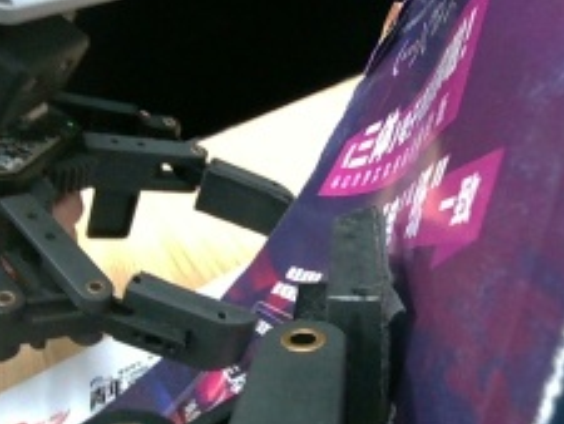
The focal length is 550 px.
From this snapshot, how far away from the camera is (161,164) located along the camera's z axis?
226 millimetres

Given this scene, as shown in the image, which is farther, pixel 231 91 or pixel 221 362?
pixel 231 91

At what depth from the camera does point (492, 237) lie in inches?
2.43

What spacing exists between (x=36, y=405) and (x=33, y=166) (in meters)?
0.125

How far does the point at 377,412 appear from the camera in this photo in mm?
79

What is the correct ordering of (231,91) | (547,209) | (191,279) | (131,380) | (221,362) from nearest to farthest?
(547,209) < (221,362) < (131,380) < (191,279) < (231,91)

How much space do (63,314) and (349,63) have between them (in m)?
1.482

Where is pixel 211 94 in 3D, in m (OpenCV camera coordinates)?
(-0.170, -0.296, 1.408)

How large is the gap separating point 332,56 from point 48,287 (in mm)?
1431

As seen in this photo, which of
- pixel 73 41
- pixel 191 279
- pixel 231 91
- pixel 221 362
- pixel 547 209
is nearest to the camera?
pixel 547 209

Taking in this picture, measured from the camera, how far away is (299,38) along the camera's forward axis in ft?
4.690

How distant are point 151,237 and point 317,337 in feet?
0.898

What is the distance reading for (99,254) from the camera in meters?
0.335

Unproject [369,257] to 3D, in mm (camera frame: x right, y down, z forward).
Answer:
(15, 8, 92)

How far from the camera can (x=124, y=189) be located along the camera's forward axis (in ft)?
0.737

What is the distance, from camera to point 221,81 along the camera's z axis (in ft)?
4.588

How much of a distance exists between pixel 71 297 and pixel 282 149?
24.1cm

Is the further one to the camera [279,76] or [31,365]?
[279,76]

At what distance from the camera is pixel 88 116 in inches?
9.00

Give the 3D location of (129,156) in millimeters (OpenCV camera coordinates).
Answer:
(-57, -21, 217)

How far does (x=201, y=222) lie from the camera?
0.337m

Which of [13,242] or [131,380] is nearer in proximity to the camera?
[13,242]

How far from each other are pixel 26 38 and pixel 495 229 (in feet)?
0.547
